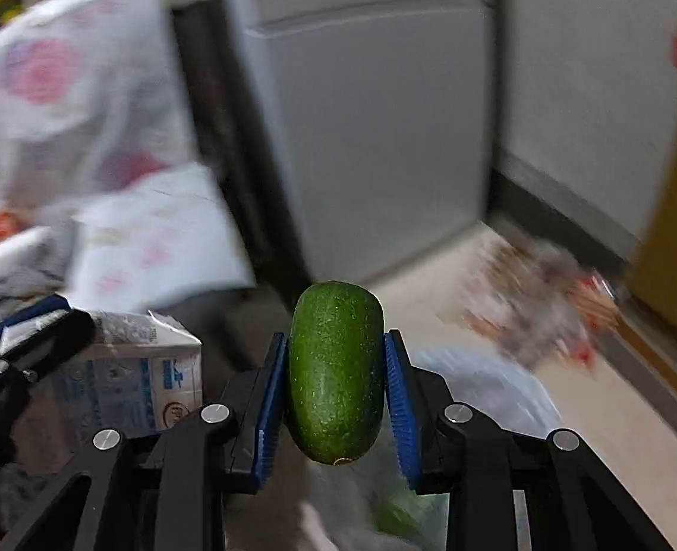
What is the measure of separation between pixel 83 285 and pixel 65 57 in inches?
14.04

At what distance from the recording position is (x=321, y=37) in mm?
471

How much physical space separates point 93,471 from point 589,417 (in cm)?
76.7

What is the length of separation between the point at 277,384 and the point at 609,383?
30.76 inches

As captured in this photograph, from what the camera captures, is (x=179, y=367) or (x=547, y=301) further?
(x=547, y=301)

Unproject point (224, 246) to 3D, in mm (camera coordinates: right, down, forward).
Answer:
(-98, -24, 306)

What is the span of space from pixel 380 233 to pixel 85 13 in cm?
70.8

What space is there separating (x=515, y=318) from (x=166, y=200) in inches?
25.43

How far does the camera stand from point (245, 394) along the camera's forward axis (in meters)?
0.090

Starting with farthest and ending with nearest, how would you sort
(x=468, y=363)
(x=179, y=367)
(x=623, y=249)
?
(x=623, y=249)
(x=468, y=363)
(x=179, y=367)

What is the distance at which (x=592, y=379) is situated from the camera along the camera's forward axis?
1.967 ft

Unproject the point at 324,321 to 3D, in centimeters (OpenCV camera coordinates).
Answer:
(-0.4, 1.4, 11.3)

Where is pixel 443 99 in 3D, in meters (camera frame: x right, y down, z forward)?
(0.212, -0.349, 0.651)

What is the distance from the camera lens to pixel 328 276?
2.597ft

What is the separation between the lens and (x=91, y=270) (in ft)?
1.061

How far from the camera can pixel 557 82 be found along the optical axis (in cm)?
60.5

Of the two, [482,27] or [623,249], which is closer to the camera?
[482,27]

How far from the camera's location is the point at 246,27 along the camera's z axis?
1.486ft

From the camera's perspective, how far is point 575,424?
55.0cm

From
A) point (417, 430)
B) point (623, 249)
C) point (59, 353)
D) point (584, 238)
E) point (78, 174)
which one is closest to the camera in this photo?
point (417, 430)

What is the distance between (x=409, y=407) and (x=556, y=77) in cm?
81.9

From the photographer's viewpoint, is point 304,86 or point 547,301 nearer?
point 304,86

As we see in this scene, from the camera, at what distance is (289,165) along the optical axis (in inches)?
23.16
